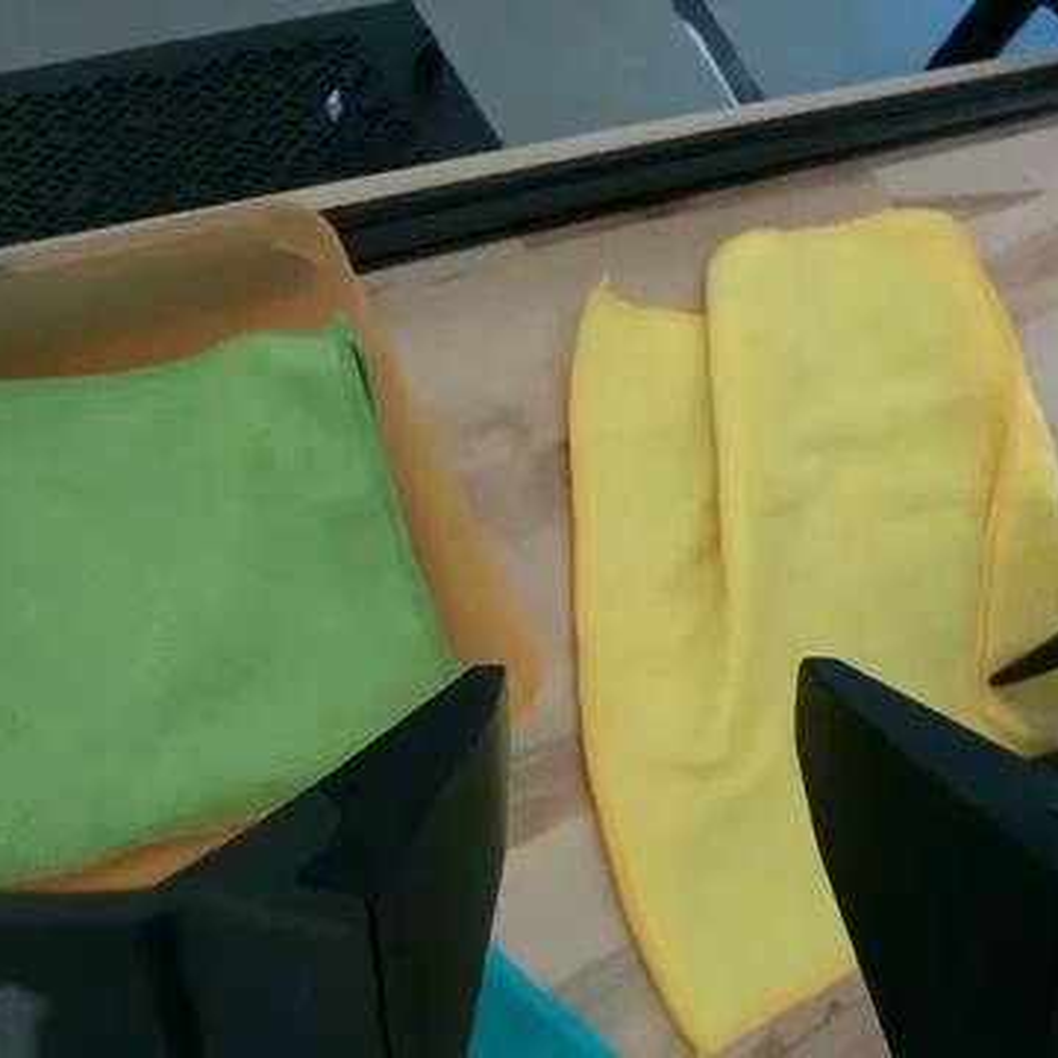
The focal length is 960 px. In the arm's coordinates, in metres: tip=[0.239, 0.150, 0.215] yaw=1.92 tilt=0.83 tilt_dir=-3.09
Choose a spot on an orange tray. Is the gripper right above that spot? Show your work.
Orange tray: at (421, 442)
Going straight down, the gripper lands at: (385, 882)
Gap right in the picture ≈ -0.005 m, ignoring height (the point only appears right of the landing spot because of the viewpoint)
Gap up in the picture ≈ 0.134 m
Picture right, in the arm's axes = (cos(yaw), sin(yaw)) = (cos(1.92), sin(1.92)) = (-0.342, 0.940)
Picture up, in the arm's axes = (-sin(yaw), cos(yaw)) = (-0.940, -0.342)
Move = gap right × picture right + gap up × picture up = -0.005 × (-0.342, 0.940) + 0.134 × (-0.940, -0.342) = (-0.124, -0.051) m
New position = tip + move = (0.239, 0.150) + (-0.124, -0.051) = (0.115, 0.099) m
Length of the move = √((-0.124)² + (-0.051)²) = 0.134 m
Lined up (within 0.02 m)? 0.134 ≥ 0.02, so no
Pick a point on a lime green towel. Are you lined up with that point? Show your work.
Lime green towel: at (24, 615)
Going straight down, the gripper lands at: (385, 882)
Gap right in the picture ≈ -0.112 m
Gap up in the picture ≈ 0.066 m
Picture right, in the arm's axes = (cos(yaw), sin(yaw)) = (cos(1.92), sin(1.92)) = (-0.342, 0.940)
Picture up, in the arm's axes = (-sin(yaw), cos(yaw)) = (-0.940, -0.342)
Move = gap right × picture right + gap up × picture up = -0.112 × (-0.342, 0.940) + 0.066 × (-0.940, -0.342) = (-0.024, -0.128) m
New position = tip + move = (0.239, 0.150) + (-0.024, -0.128) = (0.215, 0.022) m
Length of the move = √((-0.024)² + (-0.128)²) = 0.130 m
Lined up (within 0.02 m)? 0.130 ≥ 0.02, so no
